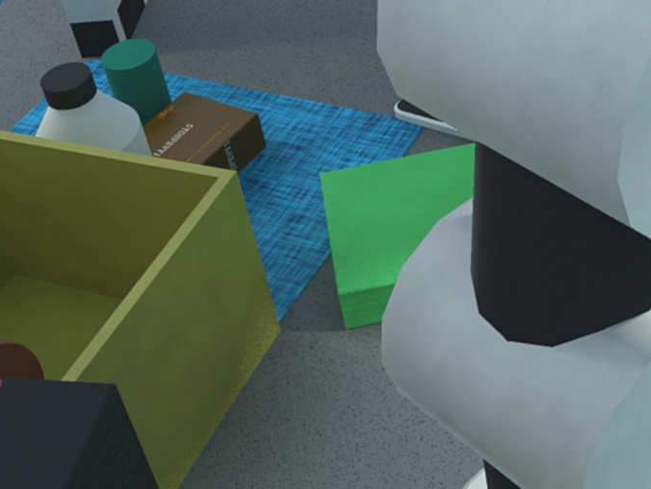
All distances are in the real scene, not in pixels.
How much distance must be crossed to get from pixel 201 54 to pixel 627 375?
0.64m

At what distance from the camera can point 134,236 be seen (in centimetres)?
75.1

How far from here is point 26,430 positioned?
0.35 metres

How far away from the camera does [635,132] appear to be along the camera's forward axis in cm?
35.9

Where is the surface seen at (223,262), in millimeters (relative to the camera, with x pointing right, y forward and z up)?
(-54, 687, -10)

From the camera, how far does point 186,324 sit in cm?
66.4

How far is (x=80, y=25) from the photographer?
101.0 centimetres

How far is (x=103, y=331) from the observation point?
0.61 metres

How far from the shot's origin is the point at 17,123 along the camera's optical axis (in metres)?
0.97

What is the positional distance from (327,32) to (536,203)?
60.3cm

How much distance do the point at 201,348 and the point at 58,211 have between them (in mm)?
146

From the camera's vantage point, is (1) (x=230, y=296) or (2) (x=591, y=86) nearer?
(2) (x=591, y=86)

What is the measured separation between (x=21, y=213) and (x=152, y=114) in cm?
16.5

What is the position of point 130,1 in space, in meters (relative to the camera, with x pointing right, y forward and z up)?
(-0.157, 1.042, 0.196)

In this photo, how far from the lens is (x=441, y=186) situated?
787 millimetres
